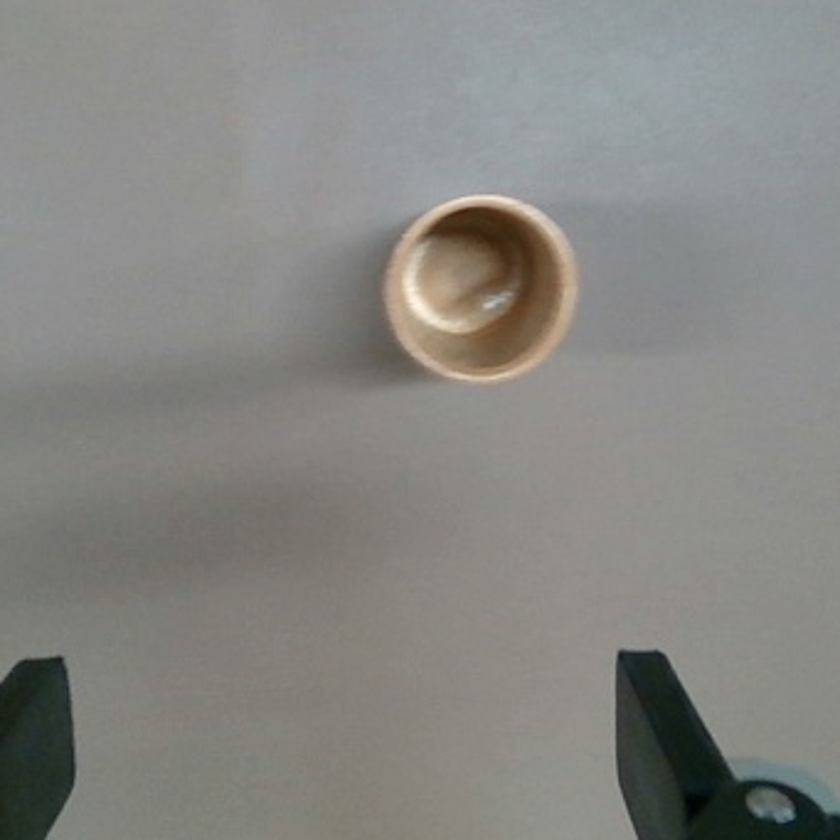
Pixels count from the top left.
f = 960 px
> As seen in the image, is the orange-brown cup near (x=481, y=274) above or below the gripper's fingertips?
above
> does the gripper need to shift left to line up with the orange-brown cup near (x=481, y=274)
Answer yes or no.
no
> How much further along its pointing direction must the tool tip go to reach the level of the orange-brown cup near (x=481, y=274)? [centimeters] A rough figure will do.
36 centimeters
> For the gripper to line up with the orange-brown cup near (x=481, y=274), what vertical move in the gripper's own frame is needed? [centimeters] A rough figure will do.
5 centimeters up
